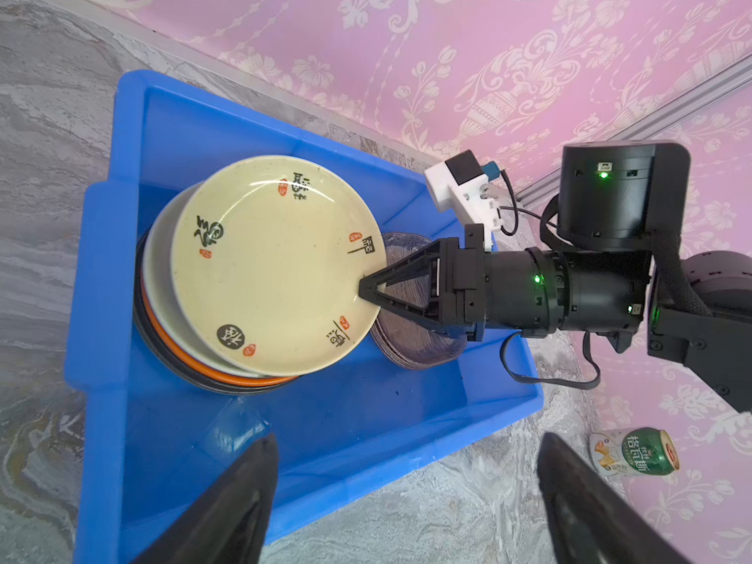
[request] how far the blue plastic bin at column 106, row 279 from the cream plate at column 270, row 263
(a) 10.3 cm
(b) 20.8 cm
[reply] (a) 10.3 cm
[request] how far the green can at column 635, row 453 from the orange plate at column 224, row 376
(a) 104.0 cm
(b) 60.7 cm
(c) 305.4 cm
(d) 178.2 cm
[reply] (b) 60.7 cm
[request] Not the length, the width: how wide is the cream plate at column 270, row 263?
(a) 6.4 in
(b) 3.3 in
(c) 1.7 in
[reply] (a) 6.4 in
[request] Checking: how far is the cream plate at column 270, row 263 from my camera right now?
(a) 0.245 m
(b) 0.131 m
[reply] (a) 0.245 m
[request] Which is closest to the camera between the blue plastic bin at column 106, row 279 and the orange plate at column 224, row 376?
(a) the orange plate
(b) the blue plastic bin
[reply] (b) the blue plastic bin
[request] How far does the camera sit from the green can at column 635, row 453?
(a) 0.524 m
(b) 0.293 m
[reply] (a) 0.524 m
